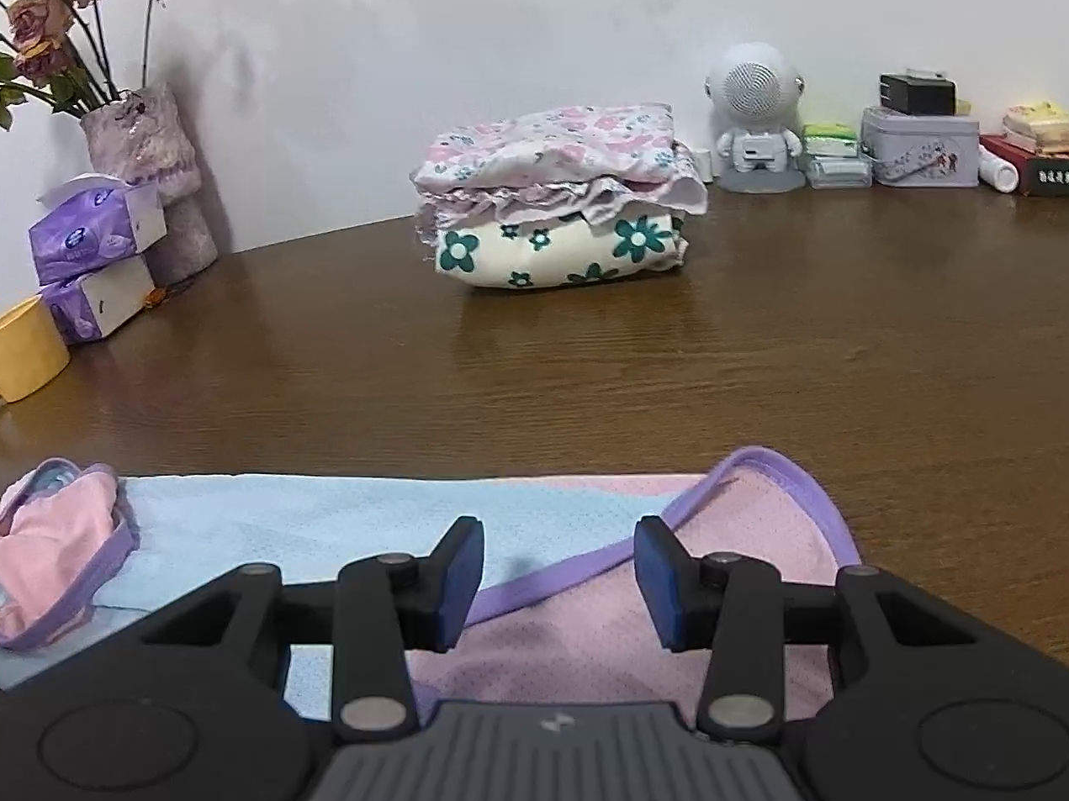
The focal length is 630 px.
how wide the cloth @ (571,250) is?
3.5 cm
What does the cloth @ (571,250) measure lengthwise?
14.0 cm
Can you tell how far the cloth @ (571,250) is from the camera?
33.5 cm
